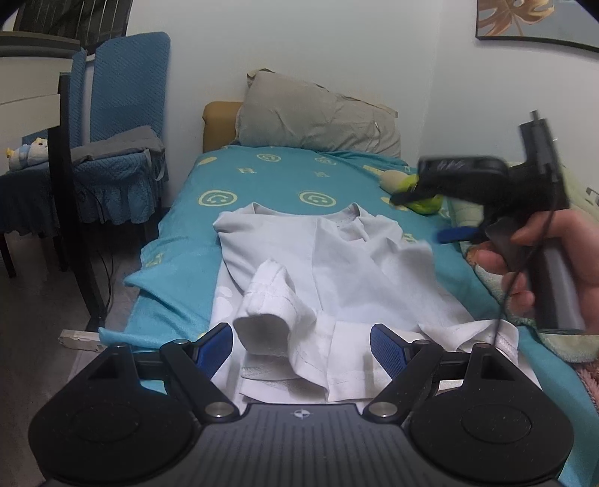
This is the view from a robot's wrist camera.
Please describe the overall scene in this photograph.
The photograph shows a bedroom in which a pale garment lies on a bed with a patterned covering and a pillow at its head. A chair with a fabric cover stands to the left, and part of a framed picture is visible on the wall. At the right, a hand holds a dark device with a cable, while a black gripper occupies the foreground.
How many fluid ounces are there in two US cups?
There are 16 US fluid ounces in two US cups.
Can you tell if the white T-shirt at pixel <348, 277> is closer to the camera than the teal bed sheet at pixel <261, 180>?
Yes
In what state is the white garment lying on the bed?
The garment is spread out and somewhat wrinkled, with a sleeve bunched up towards the camera.
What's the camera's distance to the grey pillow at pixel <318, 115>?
Approximately 965 millimeters
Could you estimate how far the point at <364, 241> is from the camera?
Approximately 347 millimeters
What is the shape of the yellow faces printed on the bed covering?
Round, or slightly oval.
